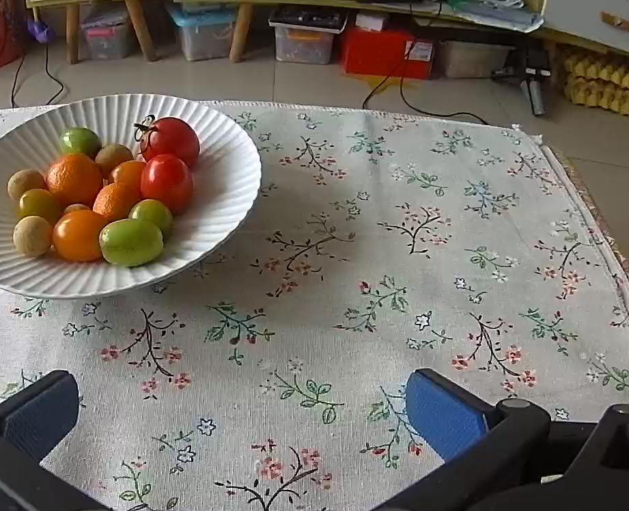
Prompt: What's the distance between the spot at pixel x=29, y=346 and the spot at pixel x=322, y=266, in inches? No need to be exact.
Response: 7

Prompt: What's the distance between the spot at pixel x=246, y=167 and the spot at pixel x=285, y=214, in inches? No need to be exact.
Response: 2

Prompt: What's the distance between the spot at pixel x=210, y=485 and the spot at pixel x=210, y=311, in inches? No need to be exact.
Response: 4

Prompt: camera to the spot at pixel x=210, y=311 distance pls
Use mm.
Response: 289

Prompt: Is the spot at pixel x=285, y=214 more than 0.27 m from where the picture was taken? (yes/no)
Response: Yes.

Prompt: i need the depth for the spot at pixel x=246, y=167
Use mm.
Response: 324

